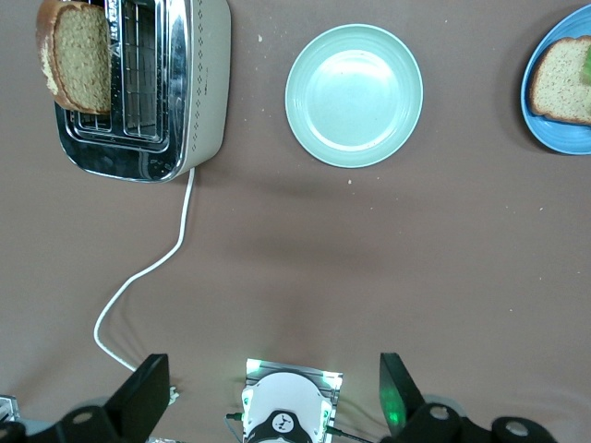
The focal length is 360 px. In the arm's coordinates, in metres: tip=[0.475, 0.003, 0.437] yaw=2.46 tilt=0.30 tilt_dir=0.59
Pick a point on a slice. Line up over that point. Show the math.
Slice: at (72, 28)
Spot straight below the gripper: (317, 162)
Gap right in the picture ≈ -0.229 m
Gap up in the picture ≈ 0.172 m
Picture right, in the arm's axes = (cos(yaw), sin(yaw)) = (cos(2.46), sin(2.46)) = (-0.777, 0.630)
Picture up, in the arm's axes = (-sin(yaw), cos(yaw)) = (-0.630, -0.777)
Move = gap right * picture right + gap up * picture up = -0.229 * (-0.777, 0.630) + 0.172 * (-0.630, -0.777) = (0.070, -0.278) m
Goal = tip + move = (0.475, 0.003) + (0.070, -0.278) = (0.545, -0.275) m
Length of the move = sqrt(0.070^2 + (-0.278)^2) = 0.287 m
Lined up before the move (within 0.02 m)? 0.287 >= 0.02, so no
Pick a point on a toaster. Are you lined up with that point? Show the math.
Toaster: at (162, 128)
Spot straight below the gripper: (317, 162)
Gap right in the picture ≈ -0.164 m
Gap up in the picture ≈ 0.075 m
Picture right, in the arm's axes = (cos(yaw), sin(yaw)) = (cos(2.46), sin(2.46)) = (-0.777, 0.630)
Picture up, in the arm's axes = (-sin(yaw), cos(yaw)) = (-0.630, -0.777)
Move = gap right * picture right + gap up * picture up = -0.164 * (-0.777, 0.630) + 0.075 * (-0.630, -0.777) = (0.080, -0.162) m
Goal = tip + move = (0.475, 0.003) + (0.080, -0.162) = (0.555, -0.159) m
Length of the move = sqrt(0.080^2 + (-0.162)^2) = 0.181 m
Lined up (within 0.02 m)? 0.181 >= 0.02, so no
